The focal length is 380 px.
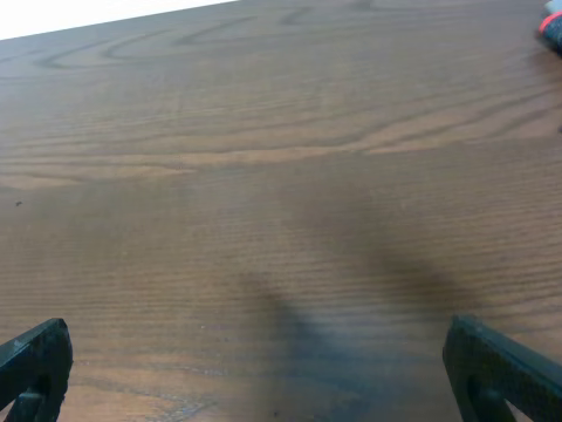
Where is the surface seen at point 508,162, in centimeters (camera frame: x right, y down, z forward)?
(16.6, -3.6, 28.9)

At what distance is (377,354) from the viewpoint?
210mm

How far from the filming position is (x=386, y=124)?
0.331 meters

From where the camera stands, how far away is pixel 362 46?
41.8cm

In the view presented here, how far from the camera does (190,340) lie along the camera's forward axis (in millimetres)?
225

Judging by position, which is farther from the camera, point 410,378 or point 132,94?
point 132,94

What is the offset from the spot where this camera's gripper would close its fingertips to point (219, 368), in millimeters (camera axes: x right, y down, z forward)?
(-28, 55, 118)

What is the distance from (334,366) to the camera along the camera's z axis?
208mm

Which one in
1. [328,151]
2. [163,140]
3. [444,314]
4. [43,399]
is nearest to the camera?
[43,399]

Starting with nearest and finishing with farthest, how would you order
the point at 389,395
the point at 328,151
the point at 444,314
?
the point at 389,395 < the point at 444,314 < the point at 328,151

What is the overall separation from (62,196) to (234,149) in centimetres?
15.6

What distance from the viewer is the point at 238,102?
1.238 ft

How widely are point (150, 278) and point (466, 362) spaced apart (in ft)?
0.696

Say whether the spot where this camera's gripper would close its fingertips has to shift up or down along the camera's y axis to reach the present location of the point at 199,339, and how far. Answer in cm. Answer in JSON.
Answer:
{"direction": "down", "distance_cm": 4.2}

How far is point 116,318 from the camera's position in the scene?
0.238 metres

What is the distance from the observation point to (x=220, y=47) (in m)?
0.456

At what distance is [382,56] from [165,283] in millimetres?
314

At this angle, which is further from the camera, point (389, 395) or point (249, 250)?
point (249, 250)

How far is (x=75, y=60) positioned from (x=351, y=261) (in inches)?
18.14

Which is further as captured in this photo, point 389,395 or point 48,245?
point 48,245

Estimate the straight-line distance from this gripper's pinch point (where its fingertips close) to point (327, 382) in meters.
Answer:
0.127

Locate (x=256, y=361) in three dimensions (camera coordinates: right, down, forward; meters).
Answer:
(-0.014, 0.085, 0.213)

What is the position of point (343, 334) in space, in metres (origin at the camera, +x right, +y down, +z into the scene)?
(0.035, 0.070, 0.219)

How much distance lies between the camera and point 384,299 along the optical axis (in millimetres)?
230

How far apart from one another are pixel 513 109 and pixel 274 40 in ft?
0.865

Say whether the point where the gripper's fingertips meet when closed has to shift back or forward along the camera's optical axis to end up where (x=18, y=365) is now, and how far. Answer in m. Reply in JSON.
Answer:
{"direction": "back", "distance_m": 0.023}

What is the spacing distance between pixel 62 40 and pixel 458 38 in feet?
1.726
